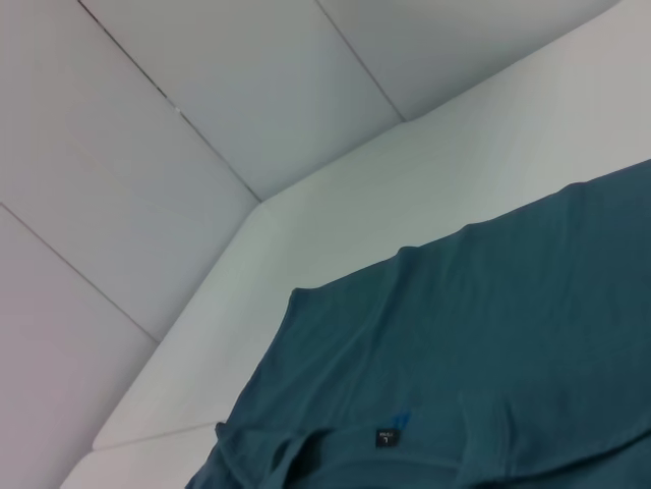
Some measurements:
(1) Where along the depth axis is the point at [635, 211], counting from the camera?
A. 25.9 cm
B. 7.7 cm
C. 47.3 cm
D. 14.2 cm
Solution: C
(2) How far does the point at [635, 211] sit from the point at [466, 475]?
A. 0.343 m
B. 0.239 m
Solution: B
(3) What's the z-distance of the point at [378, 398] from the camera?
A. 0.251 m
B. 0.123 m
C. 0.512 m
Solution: C
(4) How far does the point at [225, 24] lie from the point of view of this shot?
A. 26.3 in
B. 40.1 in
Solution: B
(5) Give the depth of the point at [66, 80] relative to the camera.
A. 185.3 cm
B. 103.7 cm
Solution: B
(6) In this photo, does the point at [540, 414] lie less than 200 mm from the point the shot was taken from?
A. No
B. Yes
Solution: A
